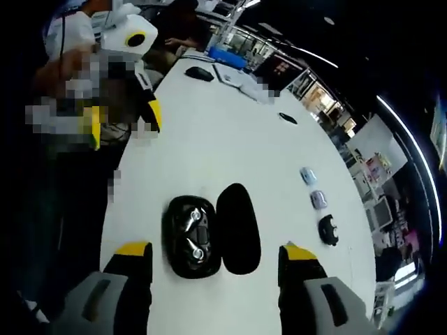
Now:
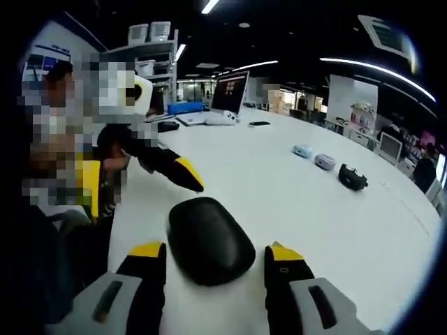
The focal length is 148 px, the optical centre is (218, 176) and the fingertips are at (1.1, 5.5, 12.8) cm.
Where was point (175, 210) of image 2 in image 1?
[175, 201]
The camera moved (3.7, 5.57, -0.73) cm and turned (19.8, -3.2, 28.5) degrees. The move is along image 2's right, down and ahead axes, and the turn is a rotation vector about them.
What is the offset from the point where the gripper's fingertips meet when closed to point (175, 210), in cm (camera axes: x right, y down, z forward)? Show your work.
Match in image 1: (175, 201)
Lens distortion: small
Without the rotation = (175, 201) rotated by (-19.8, 3.2, -28.5) degrees = (211, 276)
Disparity in y = 276 − 210 = 66 px
Pixels from centre = 276 − 176 = 100 px
Depth = (focal length × move down − pixels from centre × move ahead) / disparity = (148 × 5.57 − 100 × (-0.73)) / 66 = (824.36 − (-73)) / 66 = 897.36 / 66 = 13.6 cm
Right of the camera ≈ -4.1 cm
Down from the camera ≈ 3.3 cm
Offset = (right, down, depth) − fingertips = (-4.1, 3.3, 13.6) − (1.1, 5.5, 12.8) = (-5.2, -2.2, 0.8) cm
Between the fingers? no
